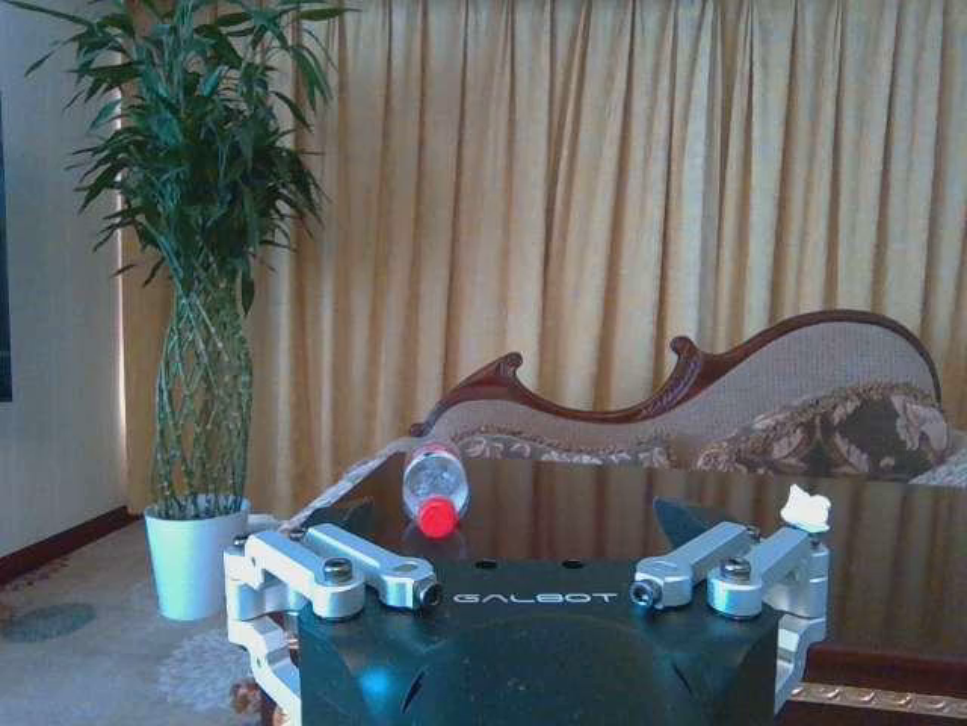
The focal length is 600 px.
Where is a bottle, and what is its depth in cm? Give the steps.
Location: (434, 477)
Edges: (404, 490), (467, 490)
Size in pixels = 467 - 404 = 63 px
True size ≈ 5.9 cm
Distance from the camera = focal length · true size / size in pixels = 600 · 5.9 / 63 = 56.2 cm
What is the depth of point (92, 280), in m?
2.48
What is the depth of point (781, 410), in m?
1.73
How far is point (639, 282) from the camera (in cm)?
244.3
